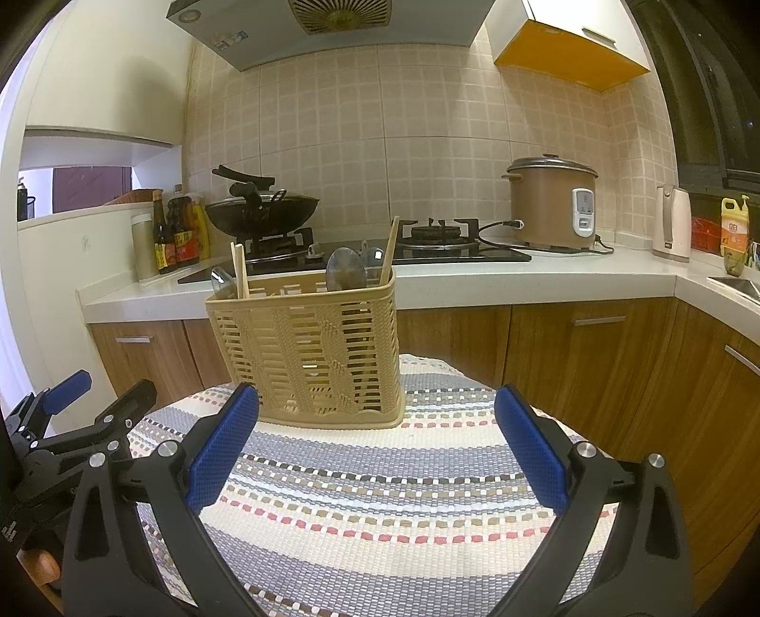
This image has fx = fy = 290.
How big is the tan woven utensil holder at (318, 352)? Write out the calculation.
Actual size ≈ 16.2 cm
Opposite edges: (298, 273), (311, 427)
Apparent size = √((311 − 298)² + (427 − 273)²) = 155 px
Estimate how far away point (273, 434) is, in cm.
27.2
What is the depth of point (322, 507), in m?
0.187
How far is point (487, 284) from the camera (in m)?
0.408
